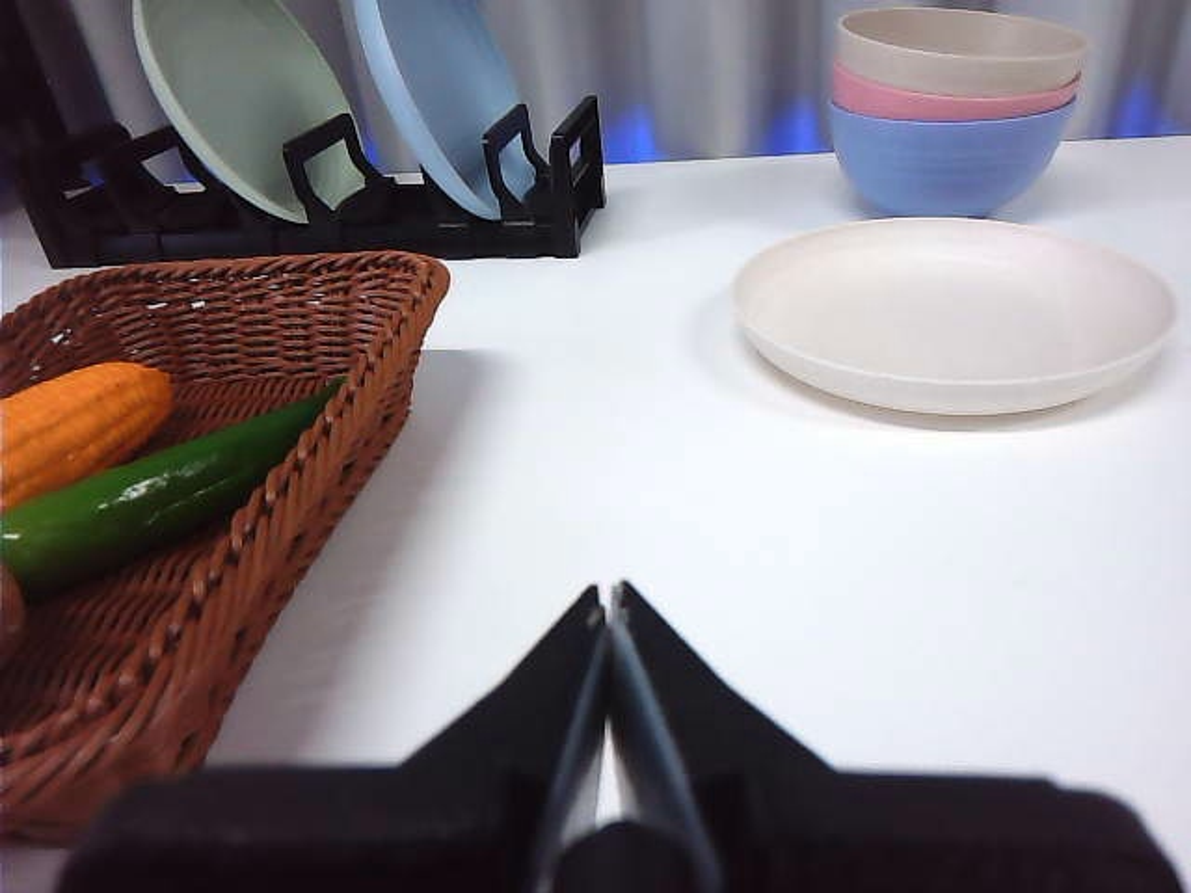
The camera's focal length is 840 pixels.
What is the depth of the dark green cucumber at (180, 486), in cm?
30.6
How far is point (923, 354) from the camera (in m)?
0.409
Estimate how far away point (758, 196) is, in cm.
65.7
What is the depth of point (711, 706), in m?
0.093
